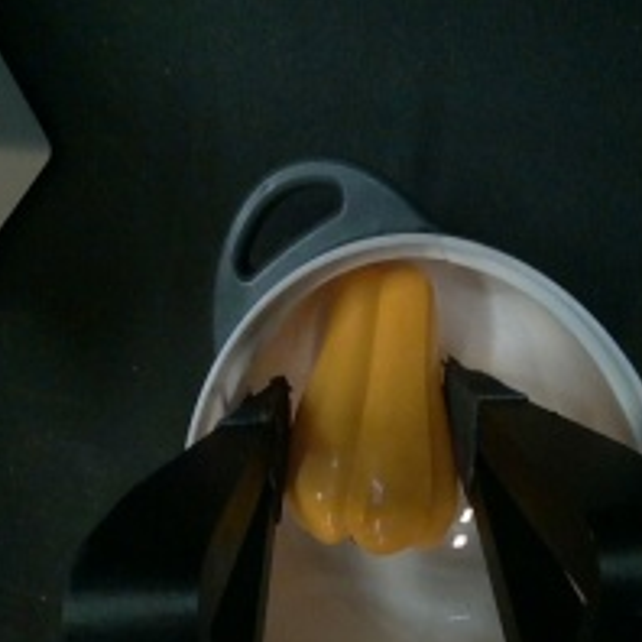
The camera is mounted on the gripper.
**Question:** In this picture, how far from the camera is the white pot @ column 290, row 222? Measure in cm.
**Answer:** 16.4 cm

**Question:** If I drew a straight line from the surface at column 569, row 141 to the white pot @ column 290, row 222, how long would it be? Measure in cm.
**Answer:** 8.3 cm

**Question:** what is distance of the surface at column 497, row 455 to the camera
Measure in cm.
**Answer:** 10.6 cm

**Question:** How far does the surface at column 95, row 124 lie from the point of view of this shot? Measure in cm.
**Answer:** 17.9 cm

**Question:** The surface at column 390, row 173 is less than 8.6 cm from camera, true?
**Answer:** no

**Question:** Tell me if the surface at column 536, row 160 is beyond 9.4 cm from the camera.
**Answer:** yes

